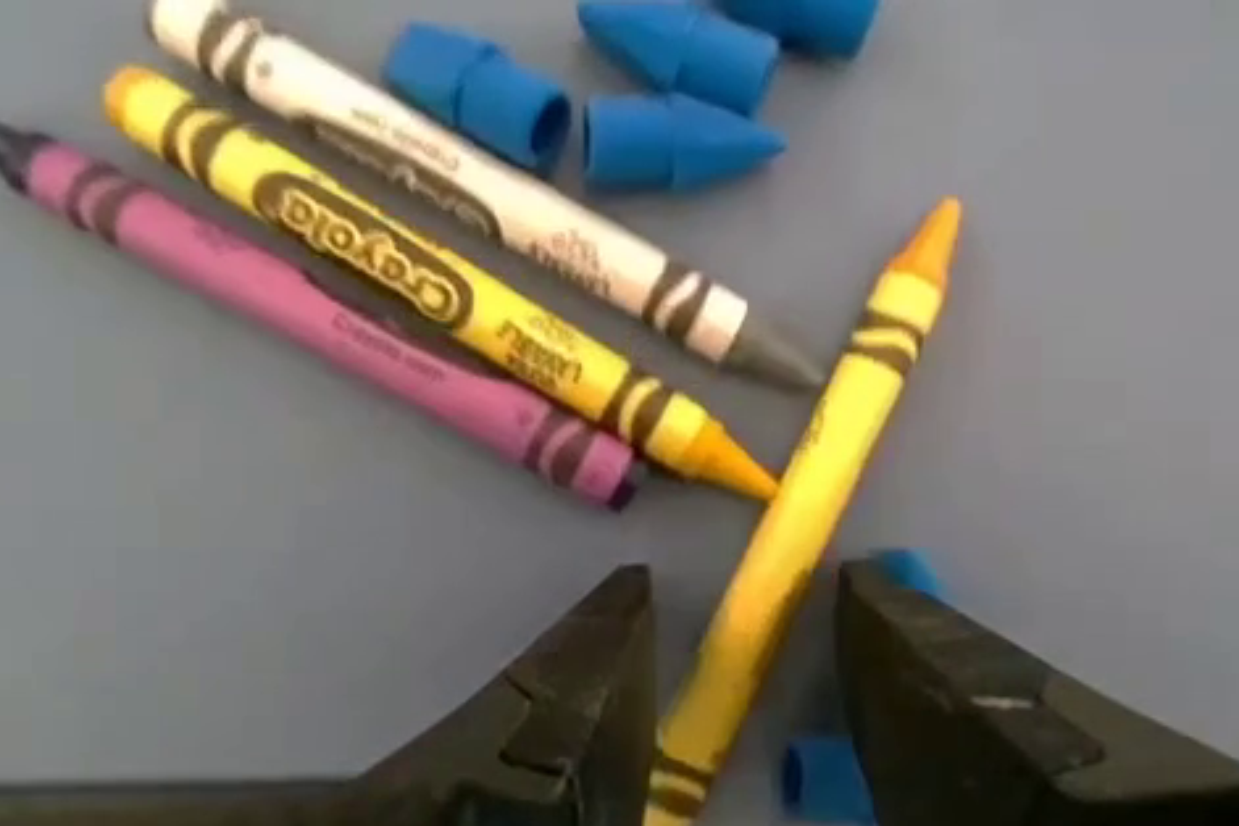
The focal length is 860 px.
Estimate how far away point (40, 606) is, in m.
0.10
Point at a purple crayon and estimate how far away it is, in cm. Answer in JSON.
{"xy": [80, 188], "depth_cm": 9.8}
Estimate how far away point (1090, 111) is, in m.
0.11
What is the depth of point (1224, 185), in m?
0.12
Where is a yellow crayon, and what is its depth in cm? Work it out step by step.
Position in the image: (193, 132)
Opposite edges: (108, 83), (772, 490)
Span in pixels = sqrt((772 - 108)^2 + (490 - 83)^2) = 779 px
Actual span: about 9.0 cm
Depth = focal length * actual span / span in pixels = 860 * 9.0 / 779 = 9.9 cm
